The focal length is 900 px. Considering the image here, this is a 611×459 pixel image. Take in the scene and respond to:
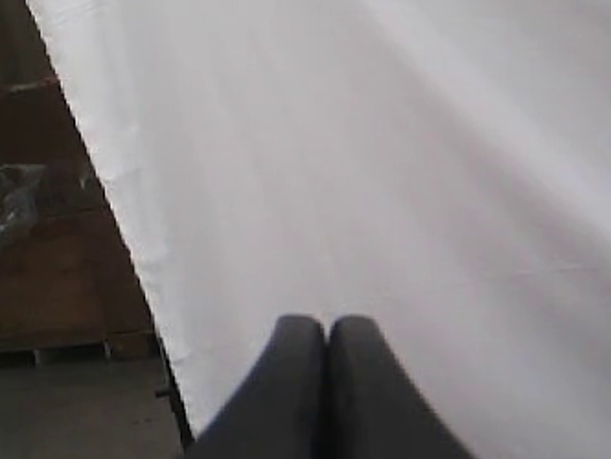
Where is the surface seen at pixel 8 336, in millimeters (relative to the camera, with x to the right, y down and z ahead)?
(-1431, 509, 4446)

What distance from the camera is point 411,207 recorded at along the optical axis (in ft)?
3.765

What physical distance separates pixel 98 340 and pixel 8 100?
1.291 meters

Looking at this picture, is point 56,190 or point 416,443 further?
point 56,190

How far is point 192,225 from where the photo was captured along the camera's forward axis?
123.9 centimetres

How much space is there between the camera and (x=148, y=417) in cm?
323.7

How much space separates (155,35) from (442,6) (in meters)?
0.375

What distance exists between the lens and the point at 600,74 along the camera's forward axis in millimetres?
1023

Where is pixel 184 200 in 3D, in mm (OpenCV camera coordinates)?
(-164, -40, 1230)

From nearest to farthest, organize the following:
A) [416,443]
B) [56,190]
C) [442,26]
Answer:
1. [416,443]
2. [442,26]
3. [56,190]

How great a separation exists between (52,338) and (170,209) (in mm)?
3305

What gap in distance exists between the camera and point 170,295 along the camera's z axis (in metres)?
1.282

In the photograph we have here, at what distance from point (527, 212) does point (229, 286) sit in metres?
0.415

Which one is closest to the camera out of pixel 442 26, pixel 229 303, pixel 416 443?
pixel 416 443

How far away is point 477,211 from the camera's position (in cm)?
112.3

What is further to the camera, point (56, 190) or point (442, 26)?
point (56, 190)

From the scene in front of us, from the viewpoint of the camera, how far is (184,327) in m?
1.292

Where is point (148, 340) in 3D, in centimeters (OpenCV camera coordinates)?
(-70.0, 48.8, 409.6)

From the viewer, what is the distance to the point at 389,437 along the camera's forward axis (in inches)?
3.41

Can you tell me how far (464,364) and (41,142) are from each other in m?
3.615

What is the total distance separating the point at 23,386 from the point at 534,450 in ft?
10.384

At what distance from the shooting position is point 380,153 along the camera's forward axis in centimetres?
113.5
